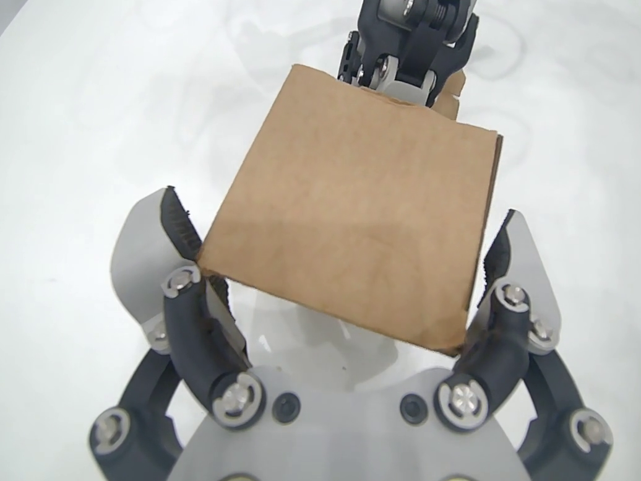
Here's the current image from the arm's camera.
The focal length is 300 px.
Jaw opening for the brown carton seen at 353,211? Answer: About 8 cm
